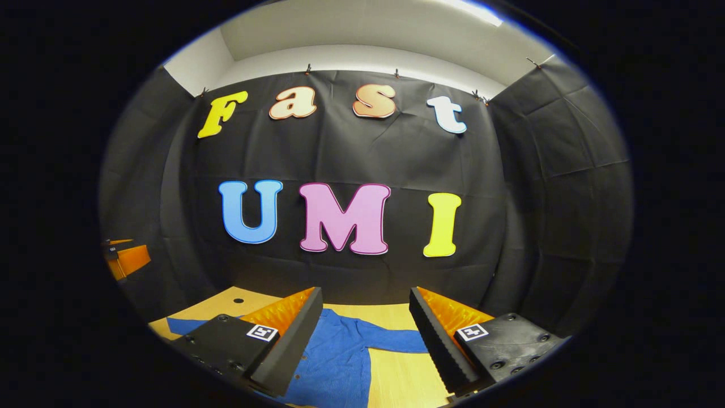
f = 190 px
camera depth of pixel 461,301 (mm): 758
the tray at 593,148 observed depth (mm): no tray visible
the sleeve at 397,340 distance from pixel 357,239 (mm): 480
